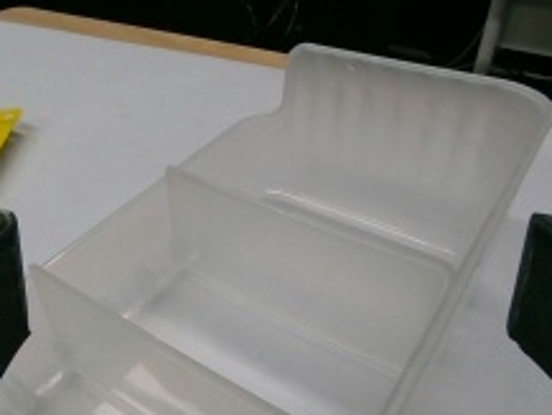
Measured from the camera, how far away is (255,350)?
0.794 ft

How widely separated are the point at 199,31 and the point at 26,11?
37.39 inches

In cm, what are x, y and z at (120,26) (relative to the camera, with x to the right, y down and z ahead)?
(-17.5, -20.3, 60.8)

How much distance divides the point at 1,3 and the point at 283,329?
1435 millimetres

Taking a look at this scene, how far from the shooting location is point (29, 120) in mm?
406

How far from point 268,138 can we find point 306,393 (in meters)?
0.14

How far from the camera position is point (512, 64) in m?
1.68

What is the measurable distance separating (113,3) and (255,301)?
1.45 meters

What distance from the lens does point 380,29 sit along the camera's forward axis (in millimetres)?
1820

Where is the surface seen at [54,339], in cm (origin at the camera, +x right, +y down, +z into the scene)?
(-9.1, 5.4, 21.7)

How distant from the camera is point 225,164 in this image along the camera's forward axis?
0.947 feet

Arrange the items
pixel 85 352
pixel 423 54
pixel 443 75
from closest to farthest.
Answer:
1. pixel 85 352
2. pixel 443 75
3. pixel 423 54

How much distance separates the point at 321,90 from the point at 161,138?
5.60 inches

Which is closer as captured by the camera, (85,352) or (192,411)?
(192,411)

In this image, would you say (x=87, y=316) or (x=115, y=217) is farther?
(x=115, y=217)

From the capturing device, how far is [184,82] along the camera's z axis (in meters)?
0.45

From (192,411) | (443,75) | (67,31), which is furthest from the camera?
(67,31)

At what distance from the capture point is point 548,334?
0.304 feet

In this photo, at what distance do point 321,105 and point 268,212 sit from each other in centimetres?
9.0

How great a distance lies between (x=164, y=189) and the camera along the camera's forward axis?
0.818 feet

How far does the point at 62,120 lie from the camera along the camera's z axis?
406mm

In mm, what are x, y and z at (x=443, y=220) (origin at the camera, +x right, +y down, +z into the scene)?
(85, 7, 294)

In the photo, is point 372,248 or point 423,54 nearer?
point 372,248
